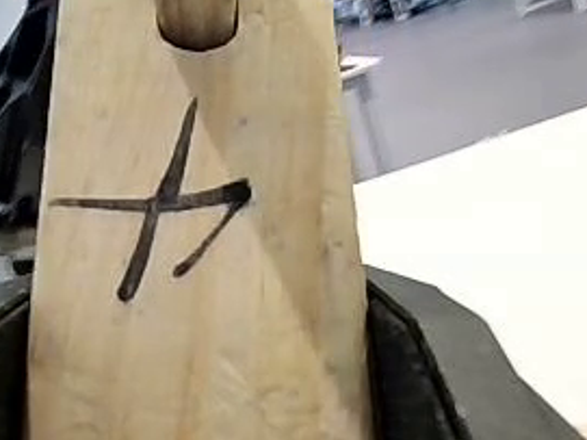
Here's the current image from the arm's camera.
Seen from the camera, the spot at pixel (x=81, y=228) lies at a depth of 81 millimetres.
From the viewpoint of this photo, the spot at pixel (x=191, y=417) is 75 millimetres away.
The range from the camera to the spot at pixel (x=70, y=14) is 91 millimetres.
The spot at pixel (x=261, y=298) sits 81 millimetres from the camera.
From where the picture was taken, the spot at pixel (x=306, y=211) is about 85 millimetres away.
